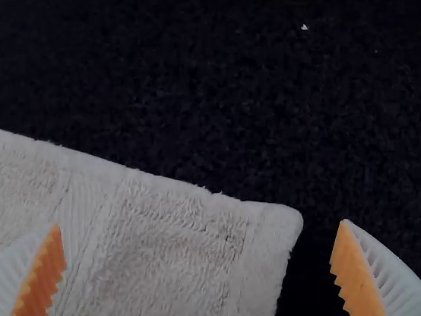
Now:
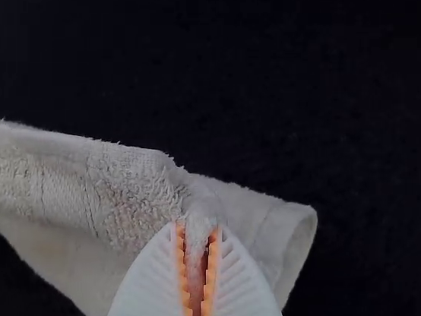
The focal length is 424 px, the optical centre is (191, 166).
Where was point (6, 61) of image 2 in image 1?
out of view
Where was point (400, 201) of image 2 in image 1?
out of view
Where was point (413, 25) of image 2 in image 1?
out of view
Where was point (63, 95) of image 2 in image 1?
out of view
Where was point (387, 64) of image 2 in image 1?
out of view
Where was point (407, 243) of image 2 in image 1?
out of view
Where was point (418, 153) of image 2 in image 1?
out of view
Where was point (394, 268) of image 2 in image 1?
out of view
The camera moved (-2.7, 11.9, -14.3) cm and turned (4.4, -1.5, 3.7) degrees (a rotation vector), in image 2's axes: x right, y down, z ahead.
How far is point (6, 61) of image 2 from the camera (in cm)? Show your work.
In image 1: out of view, so can't triangulate
Depth by eye ≈ 32.4 cm
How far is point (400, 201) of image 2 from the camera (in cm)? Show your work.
In image 1: out of view, so can't triangulate
Depth by eye ≈ 21.0 cm
